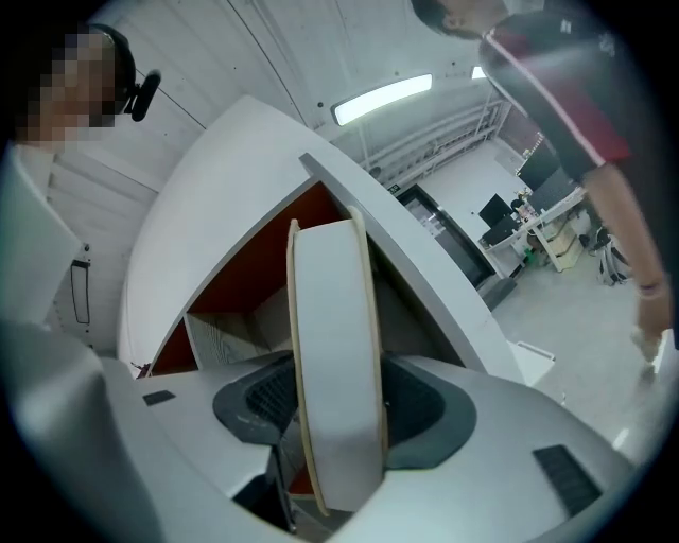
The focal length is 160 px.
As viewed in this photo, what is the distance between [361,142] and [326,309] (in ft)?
7.016

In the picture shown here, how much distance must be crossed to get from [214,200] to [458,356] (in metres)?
0.668

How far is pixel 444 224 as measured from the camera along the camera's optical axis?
2780mm

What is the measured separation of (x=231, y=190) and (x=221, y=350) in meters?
0.453

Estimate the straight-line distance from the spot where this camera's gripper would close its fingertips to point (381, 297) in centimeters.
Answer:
13.9

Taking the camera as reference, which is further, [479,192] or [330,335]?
[479,192]

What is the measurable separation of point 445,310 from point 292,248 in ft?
0.365

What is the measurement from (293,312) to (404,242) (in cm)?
20.3

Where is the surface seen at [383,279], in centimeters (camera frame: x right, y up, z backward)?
(6.1, -1.1, -23.1)

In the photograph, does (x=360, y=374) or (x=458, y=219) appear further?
(x=458, y=219)

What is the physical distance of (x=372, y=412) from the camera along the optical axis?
0.249 ft

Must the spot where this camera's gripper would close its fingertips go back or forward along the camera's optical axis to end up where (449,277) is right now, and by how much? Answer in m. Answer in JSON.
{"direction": "forward", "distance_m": 0.102}

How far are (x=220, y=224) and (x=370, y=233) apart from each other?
468mm

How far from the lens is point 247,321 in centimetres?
26.3

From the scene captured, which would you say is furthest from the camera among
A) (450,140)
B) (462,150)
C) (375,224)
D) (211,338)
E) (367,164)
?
(462,150)

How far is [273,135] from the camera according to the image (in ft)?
1.358

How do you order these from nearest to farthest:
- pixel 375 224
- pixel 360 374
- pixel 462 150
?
pixel 360 374 < pixel 375 224 < pixel 462 150

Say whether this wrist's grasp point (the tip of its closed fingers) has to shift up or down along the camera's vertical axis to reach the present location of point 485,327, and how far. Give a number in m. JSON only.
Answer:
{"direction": "down", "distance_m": 0.028}

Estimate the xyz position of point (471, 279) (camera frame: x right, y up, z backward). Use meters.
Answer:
(2.403, -0.141, -2.509)

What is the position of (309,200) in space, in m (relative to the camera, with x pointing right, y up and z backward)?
(-0.034, 0.073, -0.156)

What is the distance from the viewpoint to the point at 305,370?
0.089 metres

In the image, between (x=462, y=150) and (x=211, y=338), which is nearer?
(x=211, y=338)

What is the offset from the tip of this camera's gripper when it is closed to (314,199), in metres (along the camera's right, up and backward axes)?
(-0.022, 0.128, -0.052)

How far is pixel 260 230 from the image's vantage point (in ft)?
0.505

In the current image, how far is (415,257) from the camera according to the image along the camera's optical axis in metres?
0.228

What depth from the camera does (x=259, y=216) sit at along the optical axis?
339 mm

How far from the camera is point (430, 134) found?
195.7cm
